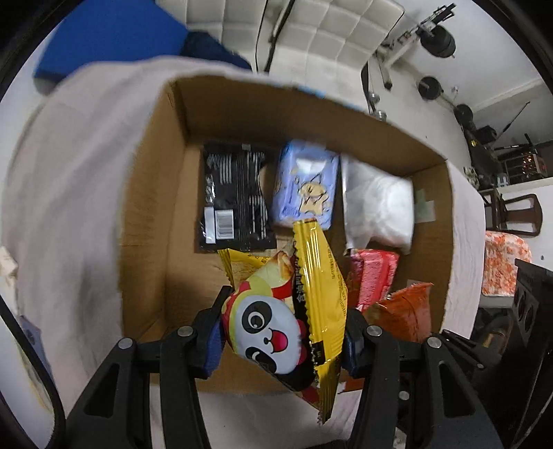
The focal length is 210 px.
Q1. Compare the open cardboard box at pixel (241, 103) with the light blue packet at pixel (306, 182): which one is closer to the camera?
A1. The open cardboard box.

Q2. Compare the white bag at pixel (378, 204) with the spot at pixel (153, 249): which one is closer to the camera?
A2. The spot at pixel (153, 249).

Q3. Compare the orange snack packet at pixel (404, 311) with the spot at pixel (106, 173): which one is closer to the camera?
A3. The orange snack packet at pixel (404, 311).

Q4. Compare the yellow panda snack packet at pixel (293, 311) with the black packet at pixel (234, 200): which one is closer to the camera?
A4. The yellow panda snack packet.

